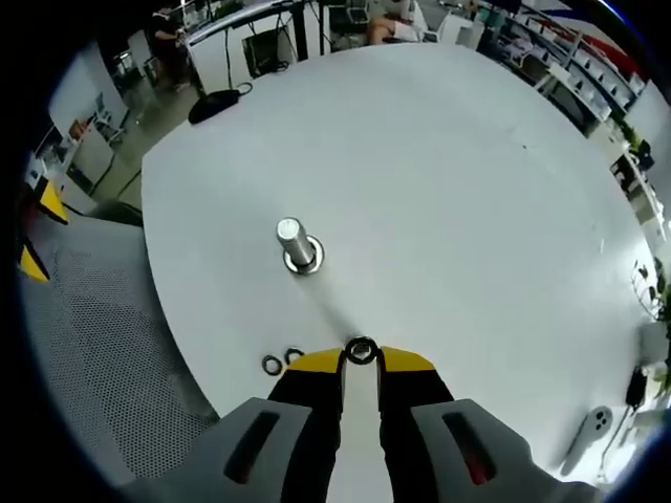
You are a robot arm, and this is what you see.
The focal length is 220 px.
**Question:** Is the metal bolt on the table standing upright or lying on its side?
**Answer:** The bolt is standing upright.

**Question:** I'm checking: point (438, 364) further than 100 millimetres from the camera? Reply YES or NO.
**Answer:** YES

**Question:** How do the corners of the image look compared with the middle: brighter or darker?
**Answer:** Darker

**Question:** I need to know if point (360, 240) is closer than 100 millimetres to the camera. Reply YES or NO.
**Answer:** NO

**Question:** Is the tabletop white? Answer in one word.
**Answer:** Yes

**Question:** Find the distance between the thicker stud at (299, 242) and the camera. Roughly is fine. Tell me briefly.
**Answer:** Relative to the camera, the thicker stud at (299, 242) sits at a depth of 148 millimetres.

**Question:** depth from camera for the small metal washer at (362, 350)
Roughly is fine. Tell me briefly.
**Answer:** The small metal washer at (362, 350) is at a depth of 125 millimetres.

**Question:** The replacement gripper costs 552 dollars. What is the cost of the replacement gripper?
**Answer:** 552 dollars

